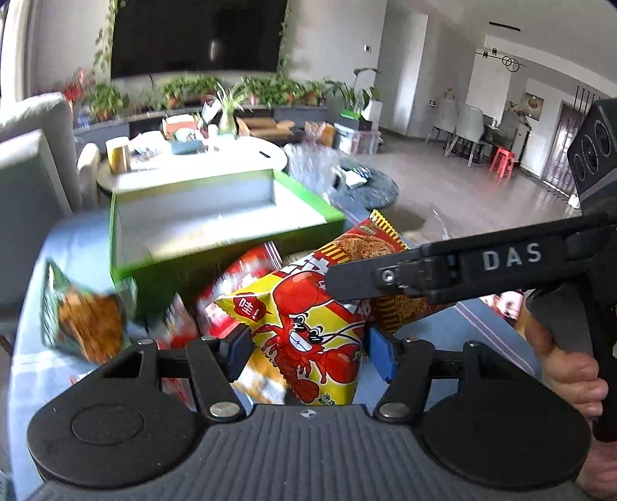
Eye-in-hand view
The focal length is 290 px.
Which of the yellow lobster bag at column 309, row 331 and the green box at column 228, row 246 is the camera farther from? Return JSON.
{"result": "green box"}

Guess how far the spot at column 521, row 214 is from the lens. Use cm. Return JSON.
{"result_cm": 248.4}

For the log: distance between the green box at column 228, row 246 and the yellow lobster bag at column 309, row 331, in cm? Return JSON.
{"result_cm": 17.4}

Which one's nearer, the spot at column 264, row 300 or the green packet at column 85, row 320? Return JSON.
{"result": "spot at column 264, row 300"}

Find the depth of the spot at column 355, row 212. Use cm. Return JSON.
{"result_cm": 51.7}

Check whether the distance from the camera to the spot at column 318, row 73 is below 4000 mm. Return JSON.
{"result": true}

